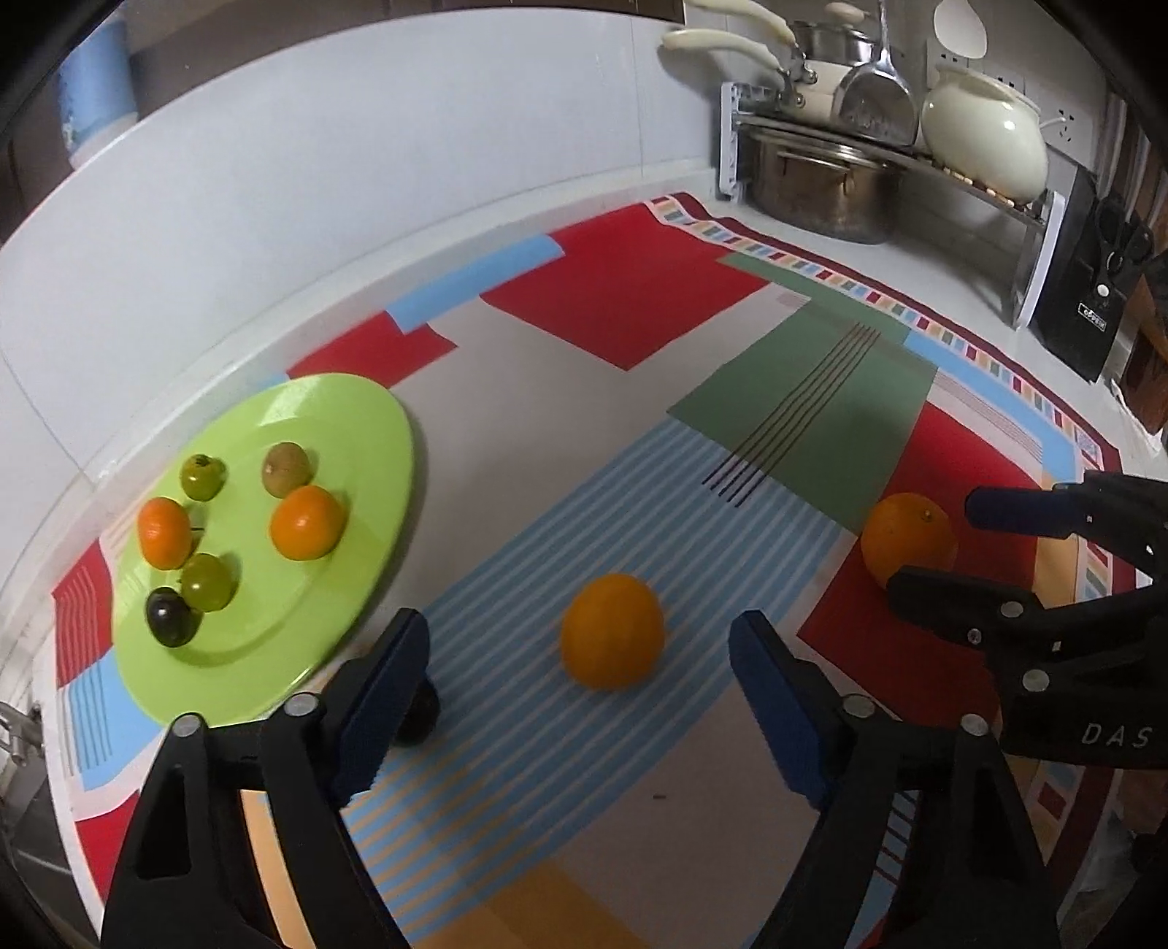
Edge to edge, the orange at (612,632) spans 1.3 inches.
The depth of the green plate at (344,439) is 8.3 inches.
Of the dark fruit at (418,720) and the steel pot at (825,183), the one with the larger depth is the steel pot.
